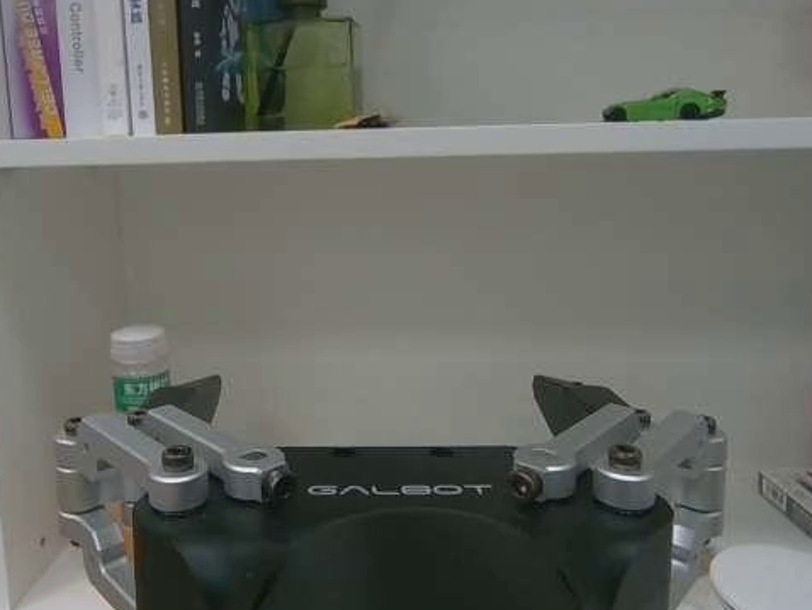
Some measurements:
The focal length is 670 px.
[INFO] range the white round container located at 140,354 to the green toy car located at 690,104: 42.2 cm.
